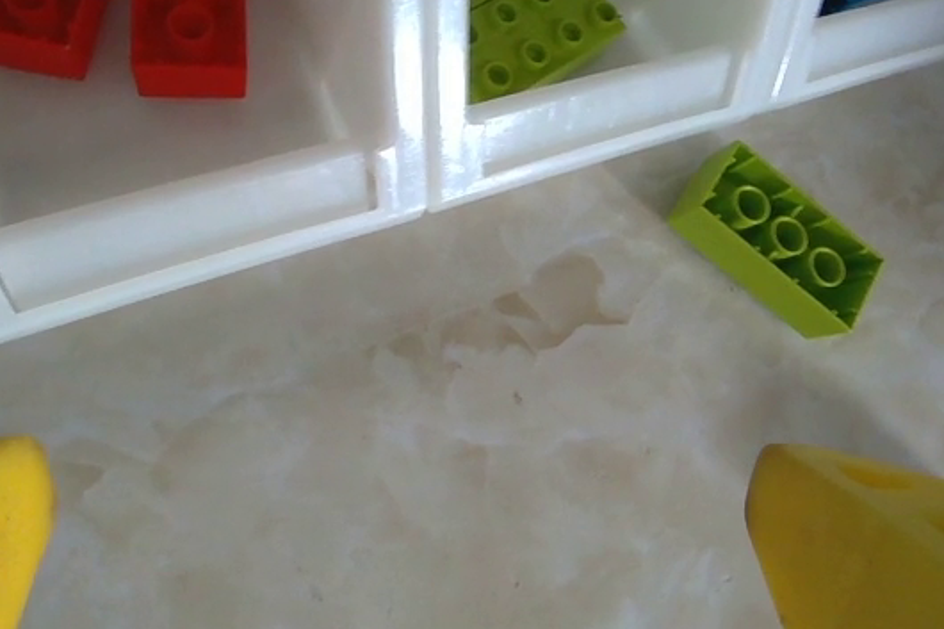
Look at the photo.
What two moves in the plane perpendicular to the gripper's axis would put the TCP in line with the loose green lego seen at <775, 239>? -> right: 12.2 centimetres, down: 3.3 centimetres
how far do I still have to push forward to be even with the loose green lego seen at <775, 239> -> roughly 13.3 centimetres
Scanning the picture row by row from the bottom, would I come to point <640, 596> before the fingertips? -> yes
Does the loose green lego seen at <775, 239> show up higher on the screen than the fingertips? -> yes
